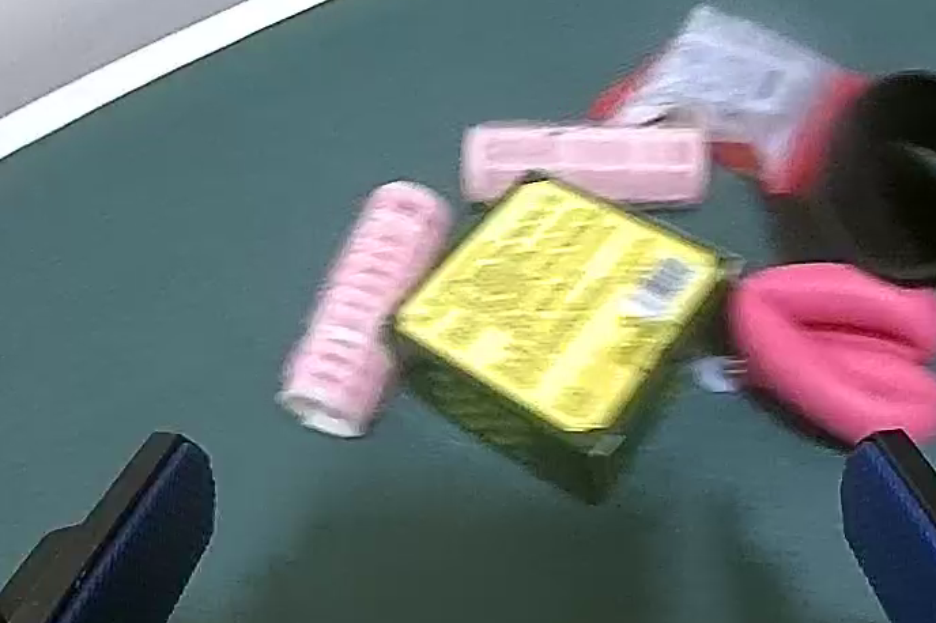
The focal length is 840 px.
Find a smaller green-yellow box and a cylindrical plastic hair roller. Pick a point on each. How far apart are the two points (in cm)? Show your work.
Smaller green-yellow box: at (546, 331), depth: about 18.3 cm
Cylindrical plastic hair roller: at (335, 380), depth: about 19.4 cm
Gap across the image: about 5.2 cm
Depth gap = 19.4 - 18.3 = 1.1 cm
Straight-line distance = sqrt(gap across the image^2 + depth gap^2) = sqrt(5.2^2 + 1.1^2) = 5.3 cm
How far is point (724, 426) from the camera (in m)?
0.192
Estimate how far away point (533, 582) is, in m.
0.171
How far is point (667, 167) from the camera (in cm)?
22.6
